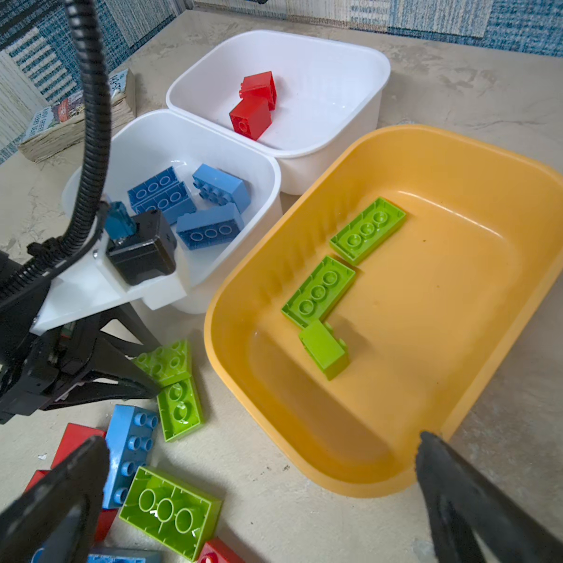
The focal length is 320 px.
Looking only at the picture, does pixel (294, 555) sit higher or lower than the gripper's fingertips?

Pixel (294, 555) is lower in the picture.

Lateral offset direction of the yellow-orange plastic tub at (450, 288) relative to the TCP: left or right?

Right for the yellow-orange plastic tub at (450, 288).

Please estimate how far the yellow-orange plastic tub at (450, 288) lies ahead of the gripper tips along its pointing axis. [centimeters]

Still 16.0cm.

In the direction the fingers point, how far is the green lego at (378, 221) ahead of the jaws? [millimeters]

Still 220mm.

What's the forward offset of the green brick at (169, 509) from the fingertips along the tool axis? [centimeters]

6.8cm from the fingertips.

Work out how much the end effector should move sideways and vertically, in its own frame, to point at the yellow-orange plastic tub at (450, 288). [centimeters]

Aligning the claw with the yellow-orange plastic tub at (450, 288) in gripper coordinates takes 15.3cm right and 3.4cm down.

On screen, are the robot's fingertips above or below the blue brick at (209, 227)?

The robot's fingertips appear below the blue brick at (209, 227) in the image.

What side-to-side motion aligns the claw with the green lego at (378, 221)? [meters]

For the green lego at (378, 221): 0.110m right.

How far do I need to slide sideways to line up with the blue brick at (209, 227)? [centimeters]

5.1cm left to line up with the blue brick at (209, 227).

